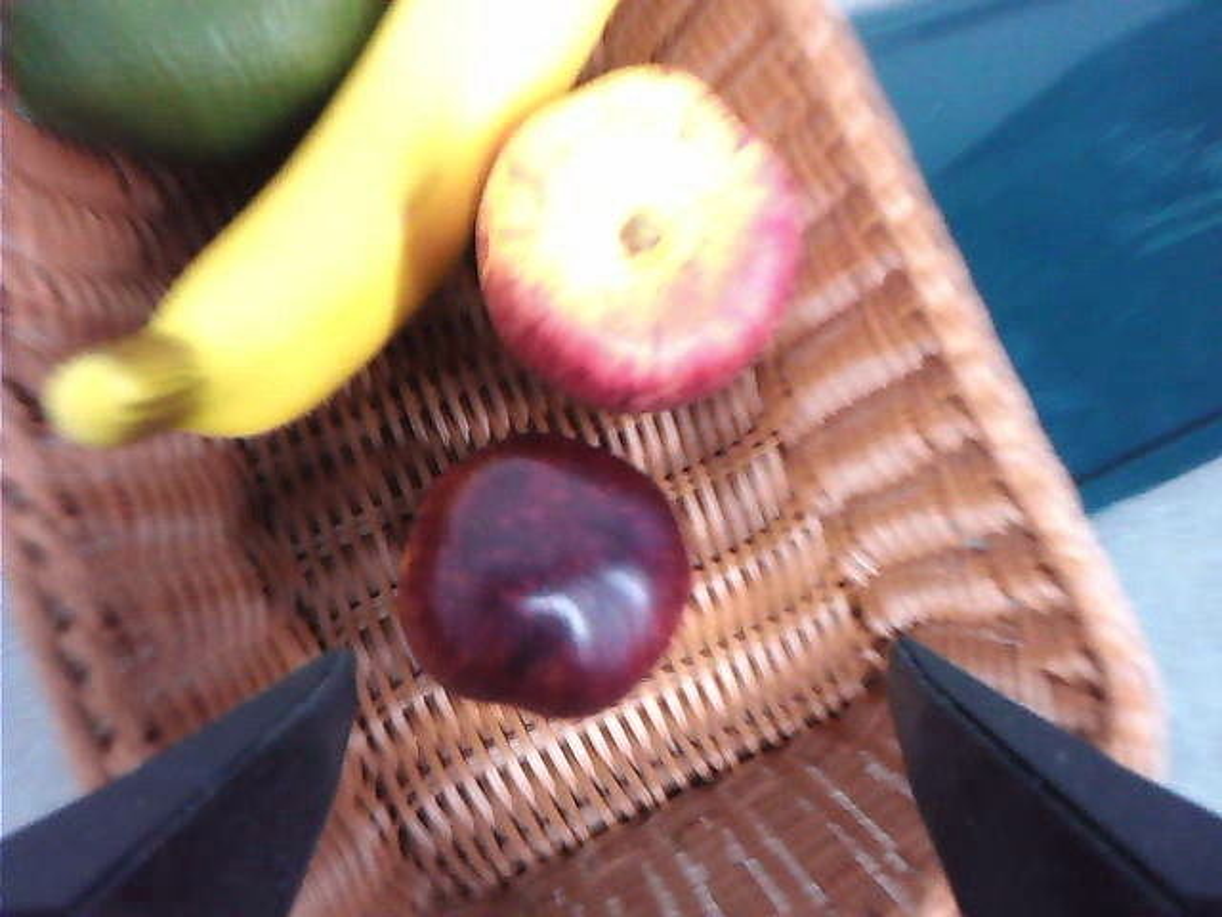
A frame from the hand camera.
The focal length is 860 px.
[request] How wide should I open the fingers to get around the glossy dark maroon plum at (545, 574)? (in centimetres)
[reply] 5.7 cm
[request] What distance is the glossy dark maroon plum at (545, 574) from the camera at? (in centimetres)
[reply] 16.0 cm
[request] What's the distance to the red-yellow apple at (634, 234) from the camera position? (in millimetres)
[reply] 170 mm
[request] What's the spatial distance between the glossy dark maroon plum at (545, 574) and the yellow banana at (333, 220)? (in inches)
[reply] 3.4 in
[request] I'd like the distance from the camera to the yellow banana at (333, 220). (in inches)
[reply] 7.1 in
